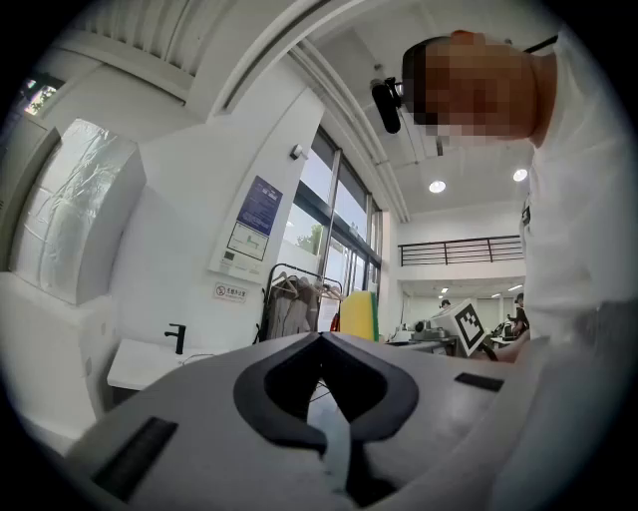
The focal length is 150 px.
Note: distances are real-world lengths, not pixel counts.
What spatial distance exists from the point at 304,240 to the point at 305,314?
110.0cm

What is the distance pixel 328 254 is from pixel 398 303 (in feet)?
9.65

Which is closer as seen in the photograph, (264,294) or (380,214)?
(264,294)

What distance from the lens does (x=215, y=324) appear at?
877 millimetres

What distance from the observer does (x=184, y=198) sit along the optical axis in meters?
0.78

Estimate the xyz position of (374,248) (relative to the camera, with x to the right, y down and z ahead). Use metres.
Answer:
(1.329, -0.168, 3.592)

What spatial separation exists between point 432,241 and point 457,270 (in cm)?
99.9

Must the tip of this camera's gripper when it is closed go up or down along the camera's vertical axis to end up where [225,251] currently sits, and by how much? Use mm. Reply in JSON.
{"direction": "up", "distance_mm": 81}

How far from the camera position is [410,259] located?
3757 millimetres

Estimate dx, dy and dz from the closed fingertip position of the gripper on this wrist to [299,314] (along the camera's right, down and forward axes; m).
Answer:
(-0.186, 0.454, 1.101)

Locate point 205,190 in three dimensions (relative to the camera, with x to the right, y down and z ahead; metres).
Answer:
(-0.832, -0.470, 0.885)

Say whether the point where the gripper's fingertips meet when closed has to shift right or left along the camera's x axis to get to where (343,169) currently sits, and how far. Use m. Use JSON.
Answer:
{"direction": "right", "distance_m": 0.473}

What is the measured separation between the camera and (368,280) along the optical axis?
10.767ft

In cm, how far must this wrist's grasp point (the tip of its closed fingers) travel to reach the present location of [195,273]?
109.9

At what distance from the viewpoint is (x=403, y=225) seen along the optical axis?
13.766ft

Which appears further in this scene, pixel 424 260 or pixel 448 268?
pixel 424 260

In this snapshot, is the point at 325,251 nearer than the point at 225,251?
No

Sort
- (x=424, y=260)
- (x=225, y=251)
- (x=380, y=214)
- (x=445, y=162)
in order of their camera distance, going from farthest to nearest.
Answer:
1. (x=380, y=214)
2. (x=424, y=260)
3. (x=445, y=162)
4. (x=225, y=251)

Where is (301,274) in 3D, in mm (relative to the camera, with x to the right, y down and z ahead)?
(-191, 203, 1491)

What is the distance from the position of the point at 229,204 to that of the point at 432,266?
13.879 feet

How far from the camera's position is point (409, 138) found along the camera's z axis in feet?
7.71

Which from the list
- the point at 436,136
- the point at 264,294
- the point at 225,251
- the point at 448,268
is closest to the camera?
the point at 225,251

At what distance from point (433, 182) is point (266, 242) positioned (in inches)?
156.84

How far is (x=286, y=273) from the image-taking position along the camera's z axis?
1.33 m

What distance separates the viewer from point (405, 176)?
10.365ft

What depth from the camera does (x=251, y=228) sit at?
1126 mm

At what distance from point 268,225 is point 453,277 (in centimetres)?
397.8
